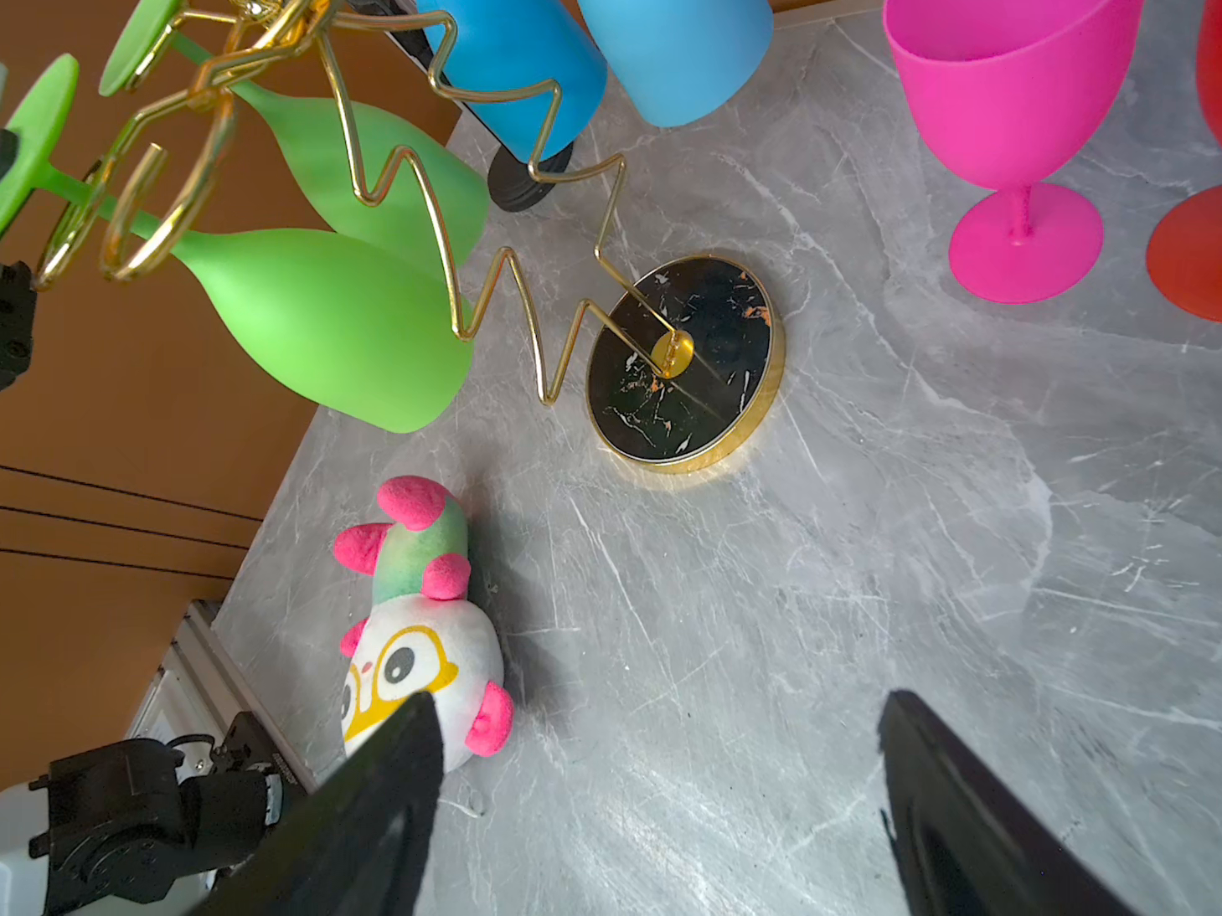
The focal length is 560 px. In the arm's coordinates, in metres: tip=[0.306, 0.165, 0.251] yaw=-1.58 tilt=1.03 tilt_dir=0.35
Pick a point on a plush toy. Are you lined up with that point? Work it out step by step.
Plush toy: at (425, 638)
Spot straight below the gripper: (900, 703)
Error right in the image ≈ -0.273 m
Error up in the image ≈ 0.037 m
Image right, in the arm's axes = (cos(yaw), sin(yaw)) = (cos(-1.58), sin(-1.58)) = (-0.009, -1.000)
Image up, in the arm's axes = (-sin(yaw), cos(yaw)) = (1.000, -0.009)
Move = error right × image right + error up × image up = -0.273 × (-0.009, -1.000) + 0.037 × (1.000, -0.009) = (0.039, 0.273) m
Target = tip + move = (0.306, 0.165) + (0.039, 0.273) = (0.345, 0.438) m
Length of the move = √(0.039² + 0.273²) = 0.276 m
Lined up (within 0.02 m)? 0.276 ≥ 0.02, so no
